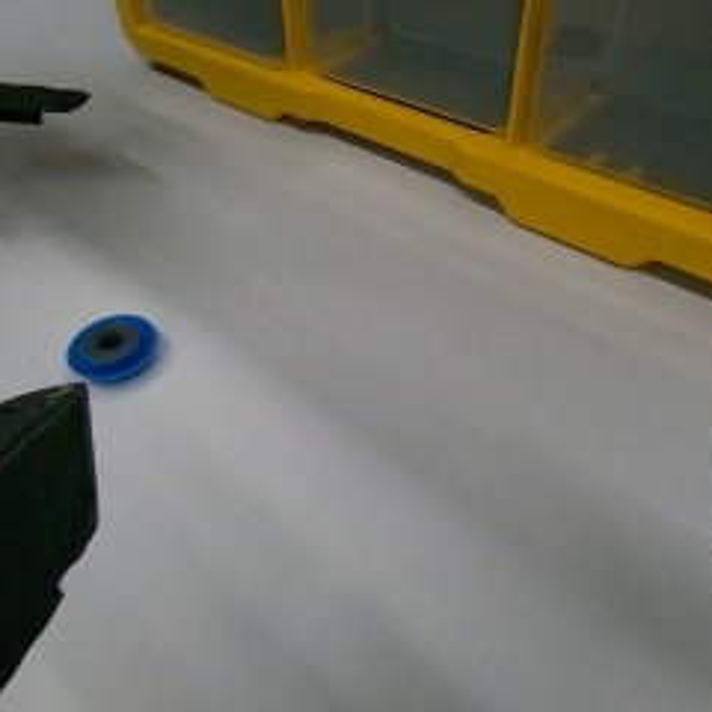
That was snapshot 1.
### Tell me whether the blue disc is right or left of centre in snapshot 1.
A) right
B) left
B

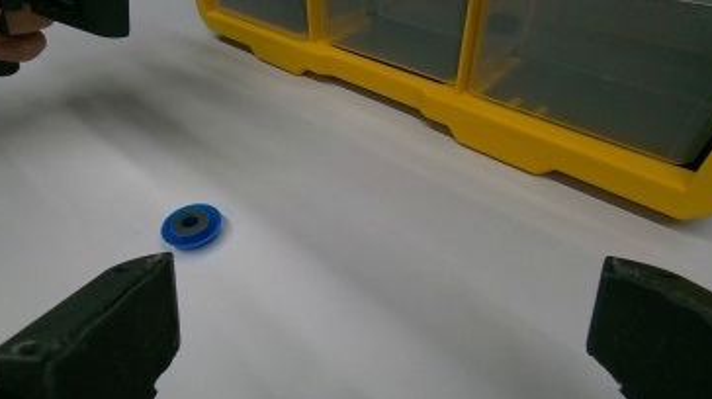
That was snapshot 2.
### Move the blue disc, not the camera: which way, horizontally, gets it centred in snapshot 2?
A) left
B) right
B

